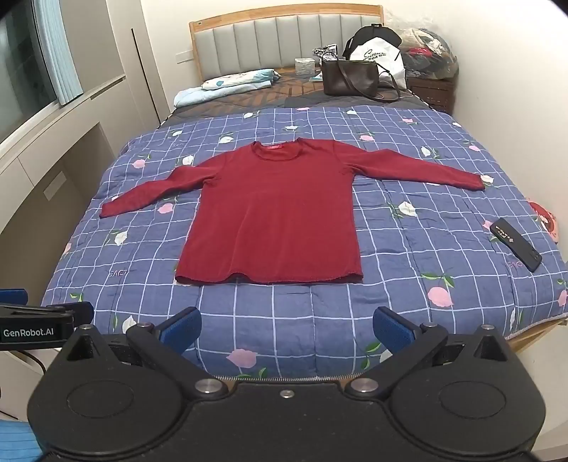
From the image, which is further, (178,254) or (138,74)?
(138,74)

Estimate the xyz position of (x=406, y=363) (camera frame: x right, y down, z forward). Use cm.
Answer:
(3.3, 3.2, 6.3)

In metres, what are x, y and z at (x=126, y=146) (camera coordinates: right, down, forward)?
(-0.749, -0.462, 1.010)

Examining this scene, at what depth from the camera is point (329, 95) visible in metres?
1.26

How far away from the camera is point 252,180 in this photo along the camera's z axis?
72.6 centimetres

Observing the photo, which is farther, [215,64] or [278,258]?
[215,64]

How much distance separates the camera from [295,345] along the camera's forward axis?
1.413 feet

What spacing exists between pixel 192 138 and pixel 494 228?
3.536ft

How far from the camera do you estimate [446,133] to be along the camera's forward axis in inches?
33.20

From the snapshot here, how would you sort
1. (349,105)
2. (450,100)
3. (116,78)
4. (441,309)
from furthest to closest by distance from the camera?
(450,100) > (116,78) > (349,105) > (441,309)

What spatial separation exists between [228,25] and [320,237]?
1.95m

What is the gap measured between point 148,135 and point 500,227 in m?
1.37

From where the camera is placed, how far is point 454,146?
774 millimetres

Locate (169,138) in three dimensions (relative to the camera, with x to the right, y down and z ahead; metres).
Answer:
(-0.503, -0.454, 0.985)

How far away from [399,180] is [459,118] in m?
1.84

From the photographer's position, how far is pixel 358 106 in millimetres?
1033

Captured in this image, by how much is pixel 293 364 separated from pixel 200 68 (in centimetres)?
217.8

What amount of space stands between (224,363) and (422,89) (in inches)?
87.86

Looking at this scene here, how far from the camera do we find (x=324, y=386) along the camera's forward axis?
2.20 inches

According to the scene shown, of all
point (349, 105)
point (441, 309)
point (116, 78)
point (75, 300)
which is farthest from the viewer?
point (116, 78)

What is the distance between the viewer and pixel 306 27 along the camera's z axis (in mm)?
1482

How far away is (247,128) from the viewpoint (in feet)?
3.13

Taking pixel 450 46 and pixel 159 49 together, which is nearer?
pixel 450 46
